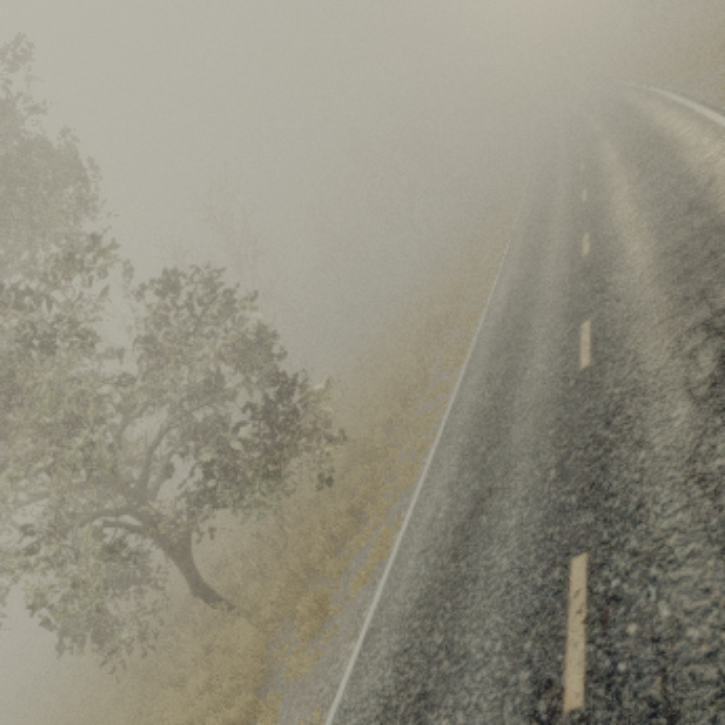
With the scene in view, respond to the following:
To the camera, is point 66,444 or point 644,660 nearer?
point 644,660

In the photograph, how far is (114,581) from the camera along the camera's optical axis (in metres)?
16.9

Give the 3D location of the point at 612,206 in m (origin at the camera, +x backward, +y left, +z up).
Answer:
(-16.65, -6.04, 3.82)

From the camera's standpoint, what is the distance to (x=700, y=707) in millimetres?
4315

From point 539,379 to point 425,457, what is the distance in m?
3.28

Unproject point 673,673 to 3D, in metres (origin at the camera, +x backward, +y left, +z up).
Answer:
(-4.65, -2.02, -2.02)

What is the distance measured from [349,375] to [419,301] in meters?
5.19

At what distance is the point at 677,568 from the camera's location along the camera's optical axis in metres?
5.38

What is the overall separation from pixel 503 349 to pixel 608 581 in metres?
8.77

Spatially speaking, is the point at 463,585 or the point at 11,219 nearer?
the point at 463,585

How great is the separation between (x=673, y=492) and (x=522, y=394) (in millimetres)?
5067

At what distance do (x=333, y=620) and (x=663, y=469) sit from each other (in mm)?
6055

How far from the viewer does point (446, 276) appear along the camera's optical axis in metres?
33.2

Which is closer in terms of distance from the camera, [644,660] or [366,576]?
[644,660]

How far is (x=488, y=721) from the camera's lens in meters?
5.66

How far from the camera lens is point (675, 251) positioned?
1091 centimetres

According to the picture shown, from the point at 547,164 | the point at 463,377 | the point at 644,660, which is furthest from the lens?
the point at 547,164

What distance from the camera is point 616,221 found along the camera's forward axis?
15204 millimetres

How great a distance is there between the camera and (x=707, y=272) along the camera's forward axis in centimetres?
937

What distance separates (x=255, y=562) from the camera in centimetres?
1627

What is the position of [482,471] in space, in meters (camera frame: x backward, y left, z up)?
(-9.95, -1.71, -1.55)

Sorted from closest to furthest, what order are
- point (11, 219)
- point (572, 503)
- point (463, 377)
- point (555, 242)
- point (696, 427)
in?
1. point (696, 427)
2. point (572, 503)
3. point (11, 219)
4. point (463, 377)
5. point (555, 242)
